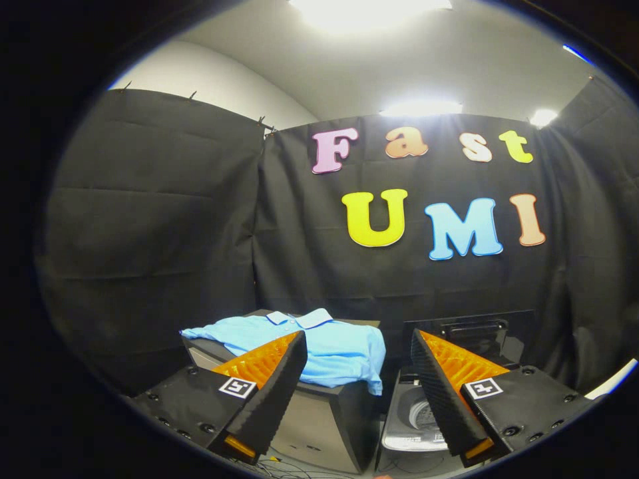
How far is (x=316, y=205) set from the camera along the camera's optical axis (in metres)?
1.087

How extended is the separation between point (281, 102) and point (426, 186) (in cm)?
196.4

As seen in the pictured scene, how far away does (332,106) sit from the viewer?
2419mm

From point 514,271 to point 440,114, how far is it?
109.3cm

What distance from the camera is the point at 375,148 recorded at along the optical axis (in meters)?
1.059

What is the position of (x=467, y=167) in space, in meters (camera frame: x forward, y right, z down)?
(0.840, 0.706, -0.430)

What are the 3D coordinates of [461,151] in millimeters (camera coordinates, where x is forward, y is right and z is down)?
(862, 699, -545)

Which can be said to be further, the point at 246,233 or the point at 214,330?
the point at 246,233

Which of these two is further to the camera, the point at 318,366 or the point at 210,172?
the point at 210,172

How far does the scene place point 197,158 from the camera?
0.844 meters

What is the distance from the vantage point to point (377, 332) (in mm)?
385

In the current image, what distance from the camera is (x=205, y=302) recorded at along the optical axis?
0.813 meters

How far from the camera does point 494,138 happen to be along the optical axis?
2.567ft

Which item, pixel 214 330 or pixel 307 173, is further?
pixel 307 173

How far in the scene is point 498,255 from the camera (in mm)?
722

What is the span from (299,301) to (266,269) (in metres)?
0.246

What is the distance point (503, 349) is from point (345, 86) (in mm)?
2915
